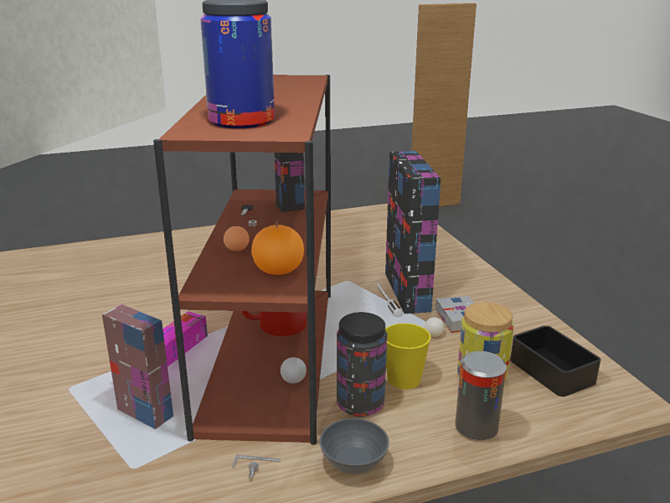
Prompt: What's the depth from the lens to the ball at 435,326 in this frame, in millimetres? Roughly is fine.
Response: Approximately 1259 mm.

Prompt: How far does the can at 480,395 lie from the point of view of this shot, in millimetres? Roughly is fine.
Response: Approximately 972 mm.

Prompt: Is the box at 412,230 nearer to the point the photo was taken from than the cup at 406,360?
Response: No.

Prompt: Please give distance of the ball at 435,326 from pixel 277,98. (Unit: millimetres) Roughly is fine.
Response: Approximately 515 mm.

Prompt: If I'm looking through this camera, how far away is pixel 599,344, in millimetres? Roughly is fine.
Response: Approximately 2670 mm.

